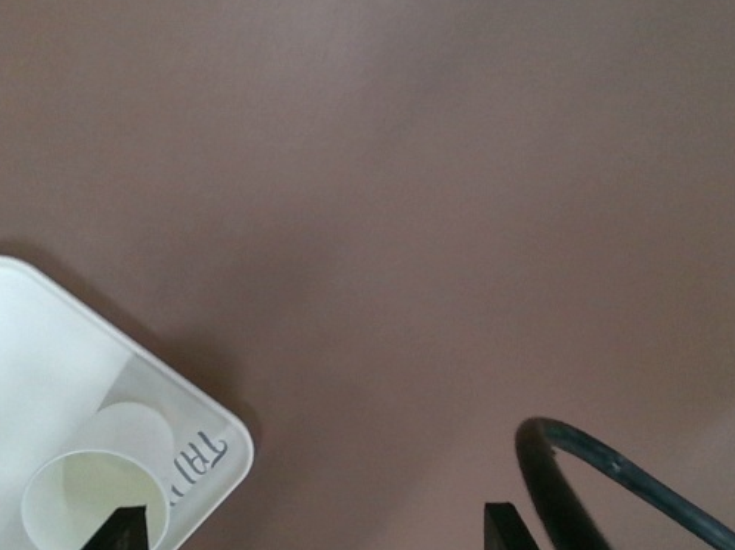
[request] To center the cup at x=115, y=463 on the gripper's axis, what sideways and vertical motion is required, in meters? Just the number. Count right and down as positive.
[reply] (-0.117, +0.044)
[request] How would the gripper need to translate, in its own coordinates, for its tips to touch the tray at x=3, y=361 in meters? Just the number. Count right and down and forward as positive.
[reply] (-0.205, -0.002, +0.193)
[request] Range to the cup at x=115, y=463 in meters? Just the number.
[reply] 0.310
